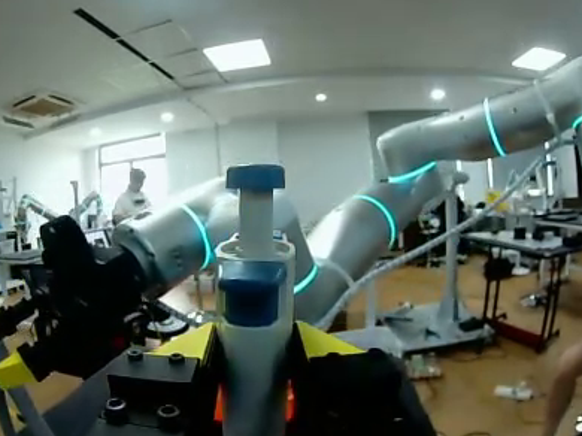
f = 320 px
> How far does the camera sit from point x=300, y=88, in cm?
391.6 cm
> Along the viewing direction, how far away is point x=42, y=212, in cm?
211.1 cm
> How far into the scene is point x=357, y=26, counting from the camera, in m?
2.487 m
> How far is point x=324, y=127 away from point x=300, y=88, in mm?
1390 mm
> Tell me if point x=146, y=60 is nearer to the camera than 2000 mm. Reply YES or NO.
NO
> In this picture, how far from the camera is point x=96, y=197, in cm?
306.4 cm
